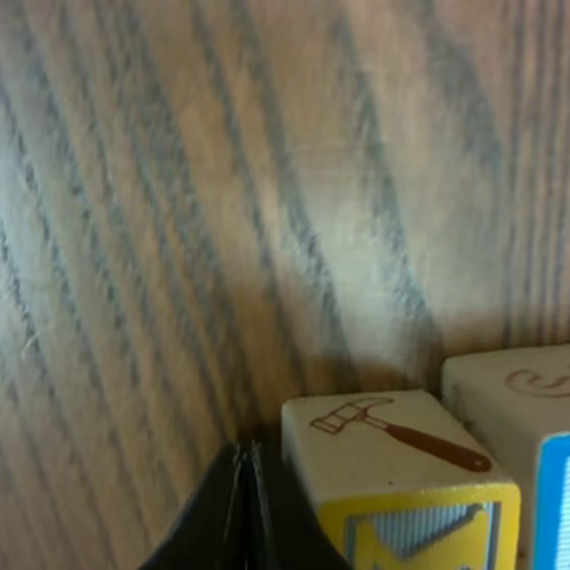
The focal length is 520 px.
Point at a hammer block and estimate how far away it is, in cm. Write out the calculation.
Pixel: (412, 493)
Endpoints: (300, 480), (512, 480)
Size in pixels = 512 - 300 = 212 px
True size: about 3.0 cm
Depth = focal length * true size / size in pixels = 520 * 3.0 / 212 = 7.4 cm
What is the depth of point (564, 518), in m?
0.073
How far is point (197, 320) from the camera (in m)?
0.093
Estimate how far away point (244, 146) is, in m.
0.087
